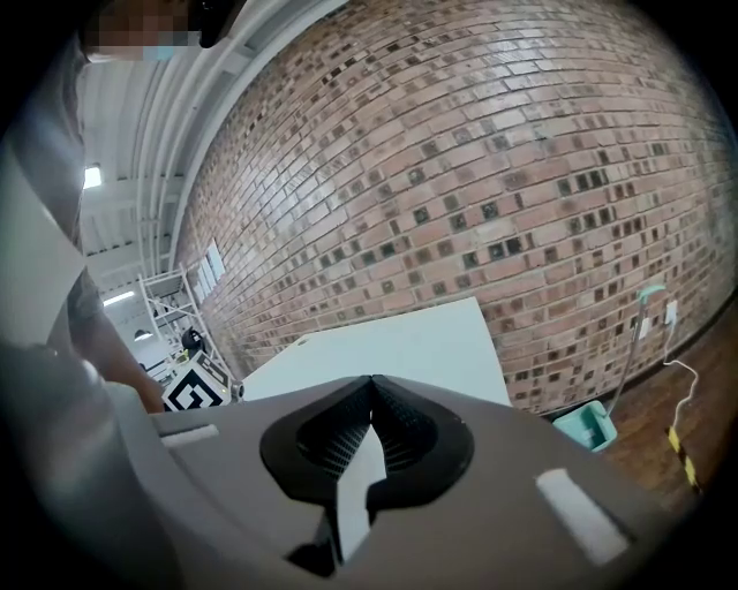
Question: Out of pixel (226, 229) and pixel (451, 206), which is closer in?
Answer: pixel (451, 206)

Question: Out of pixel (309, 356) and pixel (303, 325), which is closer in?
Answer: pixel (309, 356)

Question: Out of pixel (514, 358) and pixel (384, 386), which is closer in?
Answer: pixel (384, 386)

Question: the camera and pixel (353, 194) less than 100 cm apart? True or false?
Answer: true

